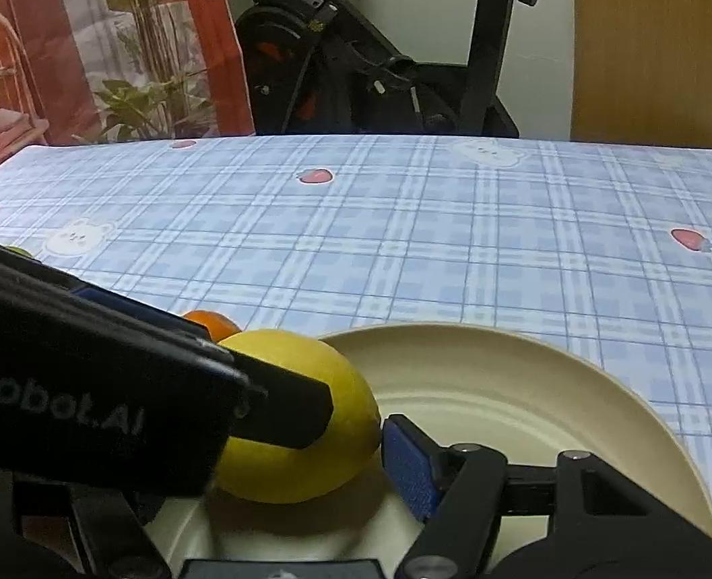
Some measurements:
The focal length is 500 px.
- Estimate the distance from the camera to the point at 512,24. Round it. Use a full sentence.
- Seen from the camera, the point at 512,24 lies at a depth of 99 centimetres.
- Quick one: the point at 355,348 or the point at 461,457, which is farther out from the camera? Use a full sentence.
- Depth comparison of the point at 461,457 and the point at 355,348: the farther is the point at 355,348.
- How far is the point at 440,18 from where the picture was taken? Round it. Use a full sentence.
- The camera is separated from the point at 440,18 by 111 centimetres.
